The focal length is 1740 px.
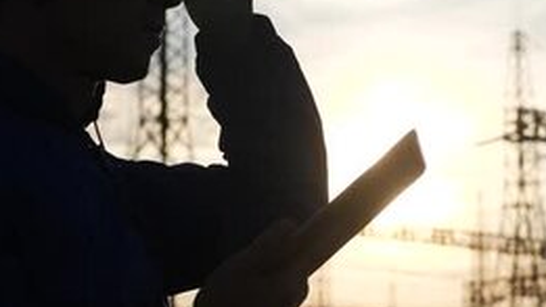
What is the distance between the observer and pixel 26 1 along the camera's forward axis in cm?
274

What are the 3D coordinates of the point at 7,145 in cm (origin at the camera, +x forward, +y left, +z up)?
(250, 38, 1)

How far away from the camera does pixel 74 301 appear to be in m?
2.41

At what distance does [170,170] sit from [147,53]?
1.37 ft

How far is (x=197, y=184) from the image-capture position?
3.14 meters

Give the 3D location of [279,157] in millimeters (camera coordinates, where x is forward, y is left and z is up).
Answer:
(3064, -11, -7)

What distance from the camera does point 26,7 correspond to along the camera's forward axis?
2736mm

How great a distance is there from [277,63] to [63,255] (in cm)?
81

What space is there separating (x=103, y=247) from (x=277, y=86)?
0.69 metres

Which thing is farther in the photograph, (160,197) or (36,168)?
(160,197)

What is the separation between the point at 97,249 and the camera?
2.49 meters

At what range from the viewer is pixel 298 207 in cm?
305

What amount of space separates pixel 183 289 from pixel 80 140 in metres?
0.48

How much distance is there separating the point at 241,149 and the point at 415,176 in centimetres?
114

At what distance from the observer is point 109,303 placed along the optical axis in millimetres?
2451

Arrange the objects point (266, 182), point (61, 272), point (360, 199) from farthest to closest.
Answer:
point (266, 182), point (61, 272), point (360, 199)

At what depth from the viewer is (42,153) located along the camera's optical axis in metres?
2.55

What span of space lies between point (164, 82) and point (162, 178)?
44.3 meters

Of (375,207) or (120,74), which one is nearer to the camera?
(375,207)

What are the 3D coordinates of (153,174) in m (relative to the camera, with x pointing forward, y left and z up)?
(3.13, 0.21, -0.04)

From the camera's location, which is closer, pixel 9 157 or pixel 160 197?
pixel 9 157

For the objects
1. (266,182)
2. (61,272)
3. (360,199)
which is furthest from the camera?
(266,182)

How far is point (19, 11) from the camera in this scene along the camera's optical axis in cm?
274
